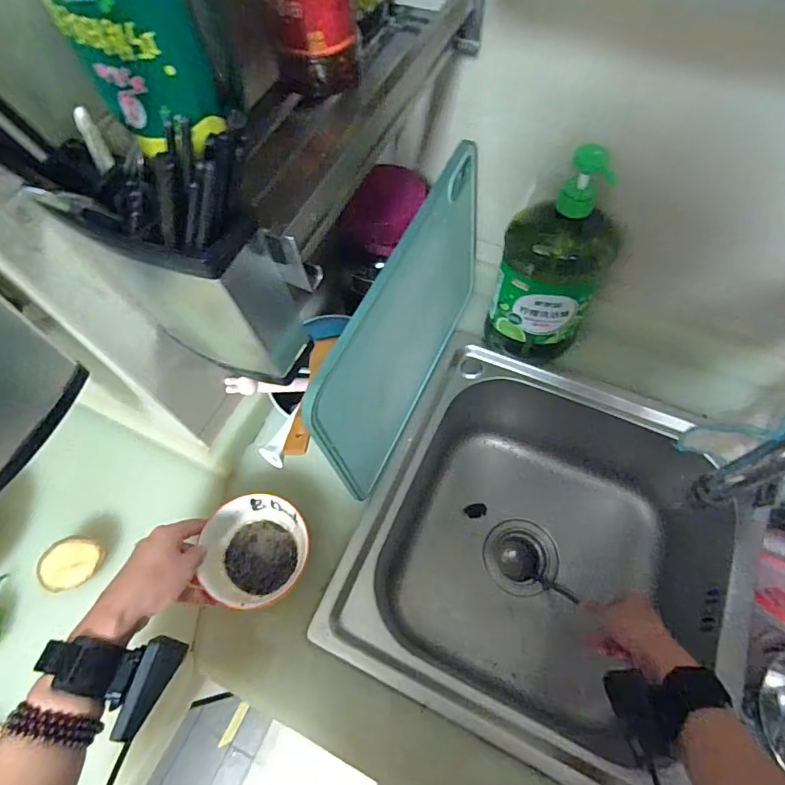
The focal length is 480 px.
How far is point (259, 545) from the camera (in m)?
0.483
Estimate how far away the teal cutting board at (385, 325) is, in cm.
53.0
